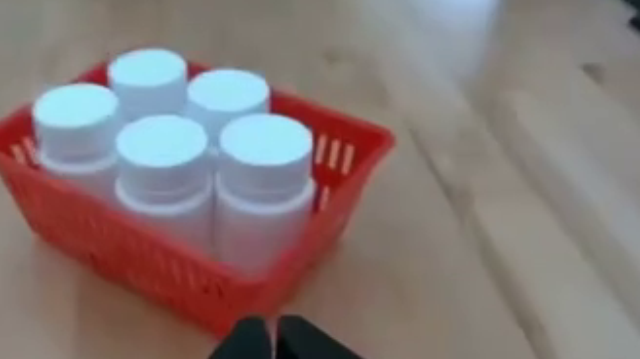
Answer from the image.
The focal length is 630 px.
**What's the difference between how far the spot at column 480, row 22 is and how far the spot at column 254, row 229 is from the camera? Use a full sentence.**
The depth offset of the spot at column 480, row 22 relative to the spot at column 254, row 229 is 279 millimetres.

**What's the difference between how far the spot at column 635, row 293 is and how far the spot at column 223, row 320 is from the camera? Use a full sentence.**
The depth offset of the spot at column 635, row 293 relative to the spot at column 223, row 320 is 60 millimetres.

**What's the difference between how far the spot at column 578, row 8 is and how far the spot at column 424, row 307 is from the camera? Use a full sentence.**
The depth offset of the spot at column 578, row 8 relative to the spot at column 424, row 307 is 270 millimetres.

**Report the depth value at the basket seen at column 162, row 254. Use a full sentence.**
Seen from the camera, the basket seen at column 162, row 254 lies at a depth of 224 millimetres.

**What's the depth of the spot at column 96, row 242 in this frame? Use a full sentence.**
Along the camera's viewing axis, the spot at column 96, row 242 is 251 millimetres out.

